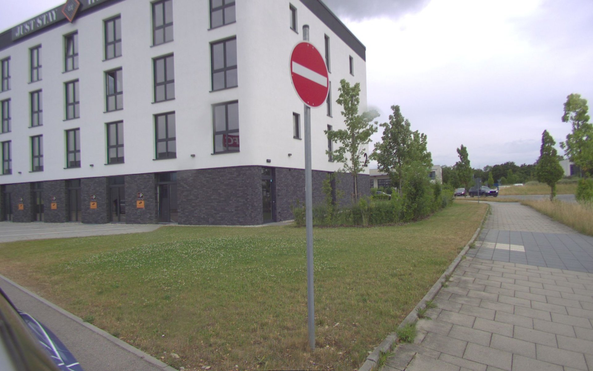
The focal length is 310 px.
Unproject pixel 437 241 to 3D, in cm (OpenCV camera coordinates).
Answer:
(383, 145, 811)

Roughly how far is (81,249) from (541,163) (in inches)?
1206

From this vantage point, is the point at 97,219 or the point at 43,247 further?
the point at 97,219

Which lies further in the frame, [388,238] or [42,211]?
[42,211]

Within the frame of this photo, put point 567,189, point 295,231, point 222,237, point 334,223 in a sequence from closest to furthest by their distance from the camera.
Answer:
point 222,237
point 295,231
point 334,223
point 567,189

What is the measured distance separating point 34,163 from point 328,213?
23163 mm

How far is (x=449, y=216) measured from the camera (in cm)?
1640

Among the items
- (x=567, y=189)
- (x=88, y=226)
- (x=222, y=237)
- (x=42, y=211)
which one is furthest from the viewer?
(x=567, y=189)

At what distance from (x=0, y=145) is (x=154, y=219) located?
17255 millimetres

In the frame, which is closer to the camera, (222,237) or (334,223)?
(222,237)

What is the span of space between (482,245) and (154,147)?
16.5 metres

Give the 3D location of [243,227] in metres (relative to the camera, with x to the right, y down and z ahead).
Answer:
(-2.30, 2.00, 14.75)

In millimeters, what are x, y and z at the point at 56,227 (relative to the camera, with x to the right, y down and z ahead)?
(-14137, 2517, 18539)

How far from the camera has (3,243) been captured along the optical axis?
1257 centimetres

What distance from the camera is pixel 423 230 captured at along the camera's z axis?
405 inches

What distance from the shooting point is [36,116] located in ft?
75.0

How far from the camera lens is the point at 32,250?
10210 millimetres

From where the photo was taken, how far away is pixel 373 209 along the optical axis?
1215 cm

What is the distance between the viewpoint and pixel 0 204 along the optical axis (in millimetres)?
24066

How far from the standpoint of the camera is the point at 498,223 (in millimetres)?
12994

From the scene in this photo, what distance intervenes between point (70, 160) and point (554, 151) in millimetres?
35881

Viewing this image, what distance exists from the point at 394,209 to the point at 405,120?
8.91 m

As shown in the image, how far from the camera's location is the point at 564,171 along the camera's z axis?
23.7 m
